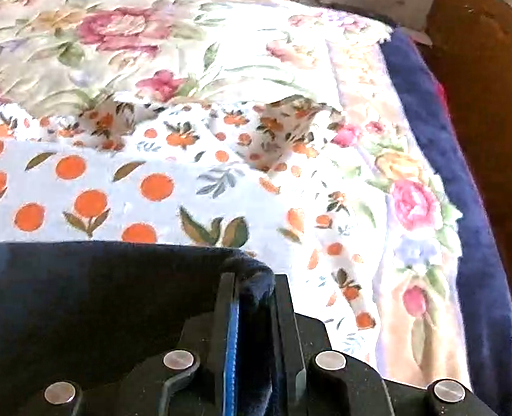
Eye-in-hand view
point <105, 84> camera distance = 729 millimeters
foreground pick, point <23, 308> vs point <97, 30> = Point <23, 308>
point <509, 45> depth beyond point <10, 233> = 911 millimeters
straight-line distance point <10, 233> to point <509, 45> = 1548 millimeters
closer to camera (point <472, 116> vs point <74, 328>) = Point <74, 328>
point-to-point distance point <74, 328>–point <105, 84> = 699 millimeters
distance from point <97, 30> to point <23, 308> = 923 millimeters
